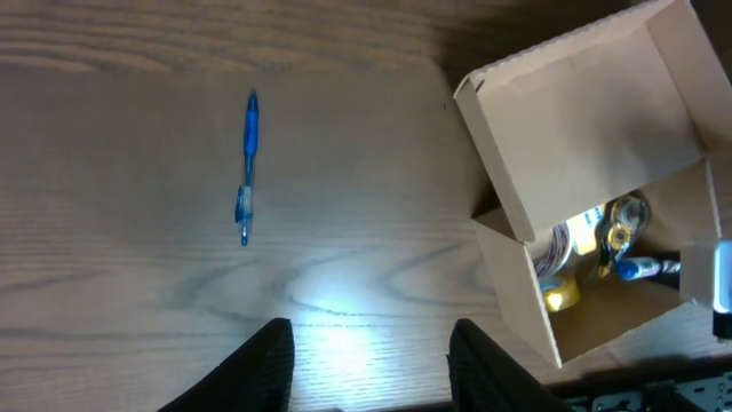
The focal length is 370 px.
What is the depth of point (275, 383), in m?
0.081
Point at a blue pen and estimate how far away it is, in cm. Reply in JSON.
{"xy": [243, 212], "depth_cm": 35.7}
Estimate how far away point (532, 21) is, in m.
0.378
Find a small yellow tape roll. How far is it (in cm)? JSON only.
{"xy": [561, 291], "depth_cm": 38.7}
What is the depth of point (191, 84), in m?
0.332
